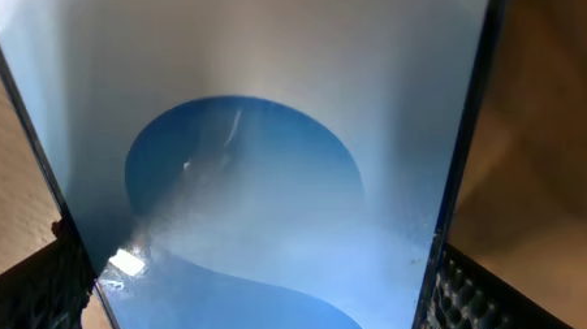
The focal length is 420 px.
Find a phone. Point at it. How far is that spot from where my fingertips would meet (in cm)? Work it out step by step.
Where the fingertips would meet: at (254, 264), depth ≈ 9.5 cm
Phone: at (242, 40), depth ≈ 6.1 cm
Ahead = object depth - fingertip depth = 6.1 - 9.5 = -3.4 cm
Right of the fingertips ≈ -0.1 cm
Down from the fingertips ≈ -4.4 cm
Distance = √(ahead² + right² + down²) = √((-3.4)² + (-0.1)² + (-4.4)²) = 5.6 cm
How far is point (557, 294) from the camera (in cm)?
10.2
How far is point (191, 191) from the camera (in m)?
0.078
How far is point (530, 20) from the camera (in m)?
0.066
